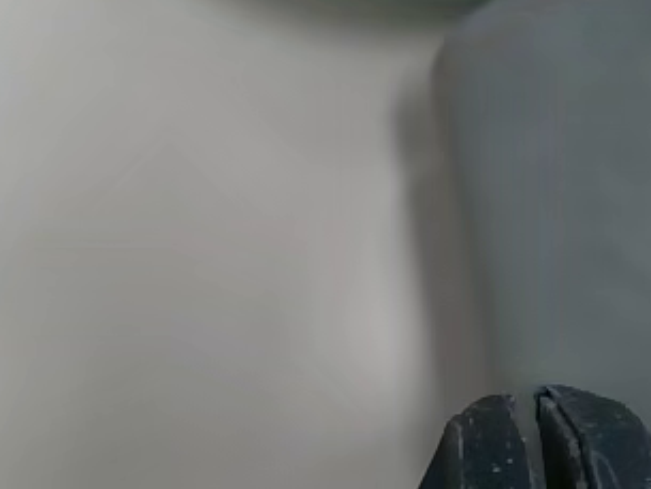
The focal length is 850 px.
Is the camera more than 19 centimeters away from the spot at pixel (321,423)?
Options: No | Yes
No
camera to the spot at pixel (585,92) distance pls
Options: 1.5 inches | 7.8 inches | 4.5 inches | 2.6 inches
4.5 inches
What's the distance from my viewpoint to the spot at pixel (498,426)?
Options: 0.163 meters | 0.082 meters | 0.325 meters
0.082 meters
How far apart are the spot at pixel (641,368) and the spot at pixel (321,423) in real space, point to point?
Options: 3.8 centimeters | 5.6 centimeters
5.6 centimeters
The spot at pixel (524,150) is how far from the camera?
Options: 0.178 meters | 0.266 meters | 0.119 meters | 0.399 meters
0.119 meters
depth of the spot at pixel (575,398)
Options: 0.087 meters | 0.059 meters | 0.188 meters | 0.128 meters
0.087 meters
